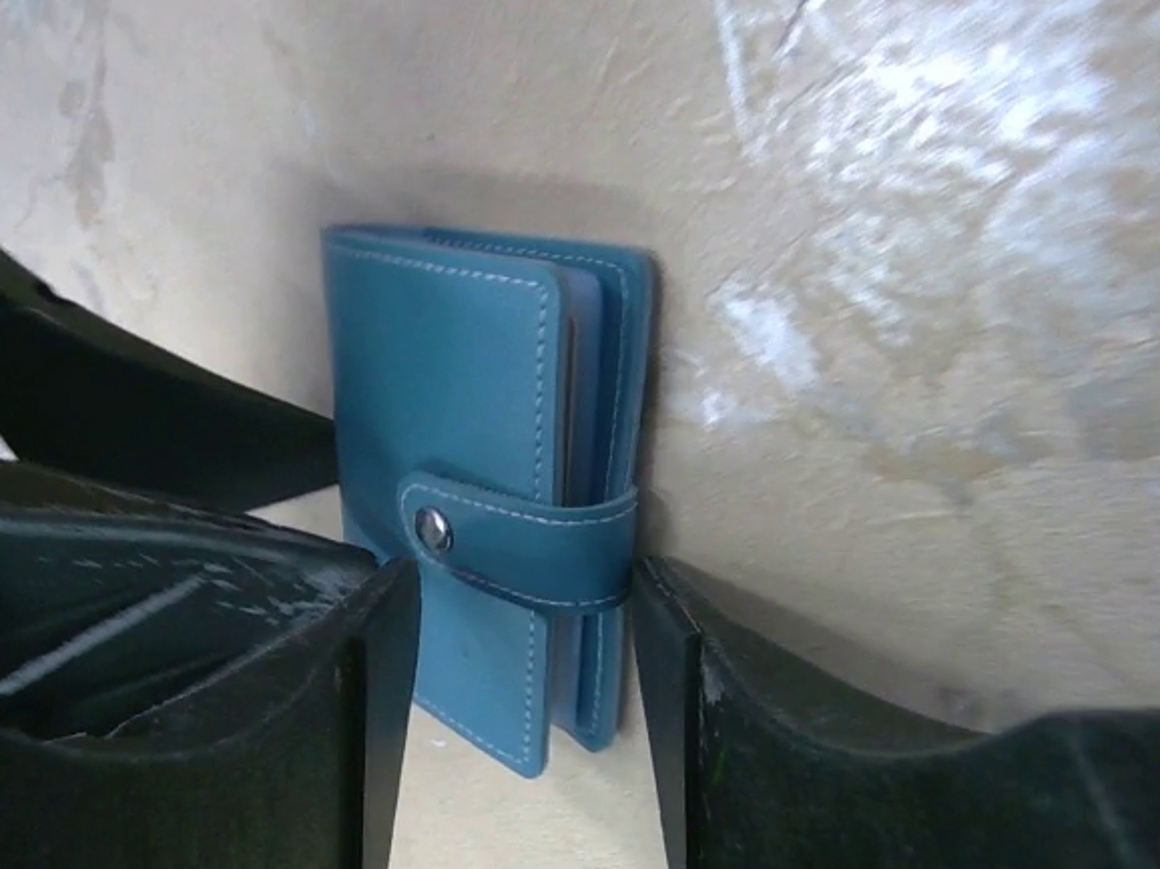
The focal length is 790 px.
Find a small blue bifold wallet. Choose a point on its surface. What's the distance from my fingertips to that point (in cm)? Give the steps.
Where the fingertips would meet: pixel (527, 570), depth ≈ 15.0 cm
Small blue bifold wallet: pixel (490, 354), depth ≈ 13.6 cm
Ahead = object depth - fingertip depth = 13.6 - 15.0 = -1.4 cm
Right of the fingertips ≈ -0.6 cm
Down from the fingertips ≈ -3.8 cm
Distance = √(ahead² + right² + down²) = √((-1.4)² + (-0.6)² + (-3.8)²) = 4.1 cm
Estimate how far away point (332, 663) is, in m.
0.092
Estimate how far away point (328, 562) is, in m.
0.155
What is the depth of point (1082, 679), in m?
0.103
